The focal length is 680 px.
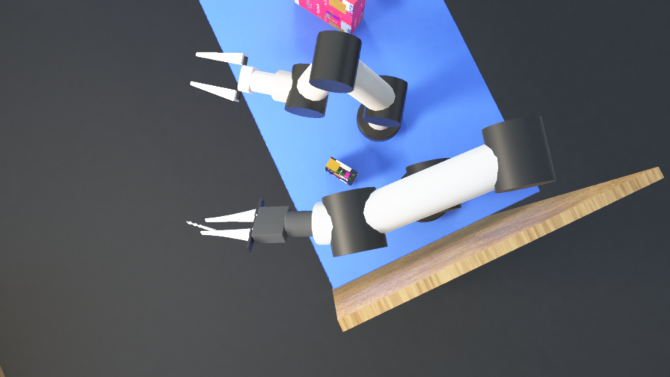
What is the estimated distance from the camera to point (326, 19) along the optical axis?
1.668m

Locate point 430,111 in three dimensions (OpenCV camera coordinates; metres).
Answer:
(0.236, -0.191, 1.669)

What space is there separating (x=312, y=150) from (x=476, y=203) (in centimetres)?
42.1

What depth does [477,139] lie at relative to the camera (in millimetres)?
1663

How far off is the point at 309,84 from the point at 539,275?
1.478m

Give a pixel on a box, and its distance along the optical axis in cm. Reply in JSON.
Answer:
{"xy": [341, 171], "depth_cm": 157.0}

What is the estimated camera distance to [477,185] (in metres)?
1.139

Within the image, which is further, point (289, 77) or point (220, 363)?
point (220, 363)

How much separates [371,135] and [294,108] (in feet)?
0.997

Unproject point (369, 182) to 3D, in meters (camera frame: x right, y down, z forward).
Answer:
(0.083, -0.014, 1.648)

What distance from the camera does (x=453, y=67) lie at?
168.2 cm

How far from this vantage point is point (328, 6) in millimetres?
1576

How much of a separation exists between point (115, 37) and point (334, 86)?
1.570m

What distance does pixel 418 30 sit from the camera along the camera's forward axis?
1692 millimetres

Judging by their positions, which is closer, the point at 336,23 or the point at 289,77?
the point at 289,77

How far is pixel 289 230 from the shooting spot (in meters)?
1.248

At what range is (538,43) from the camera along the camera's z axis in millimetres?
2545

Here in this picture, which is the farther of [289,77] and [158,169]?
[158,169]
